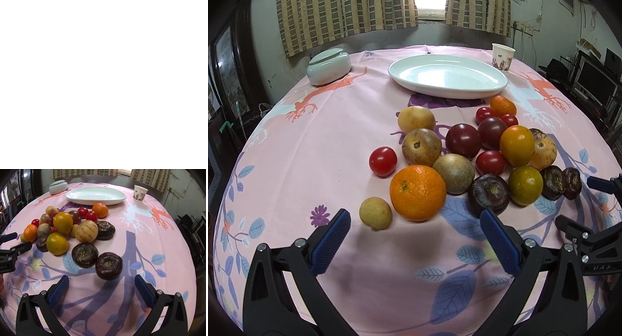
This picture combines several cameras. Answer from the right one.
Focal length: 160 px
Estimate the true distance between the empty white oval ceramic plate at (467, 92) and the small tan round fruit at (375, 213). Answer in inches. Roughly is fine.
8in
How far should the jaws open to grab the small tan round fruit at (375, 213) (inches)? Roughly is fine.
1in
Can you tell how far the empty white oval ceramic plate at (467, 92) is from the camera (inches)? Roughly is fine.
8in
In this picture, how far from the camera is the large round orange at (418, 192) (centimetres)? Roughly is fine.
11cm
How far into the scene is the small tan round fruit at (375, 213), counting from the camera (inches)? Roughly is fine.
5in
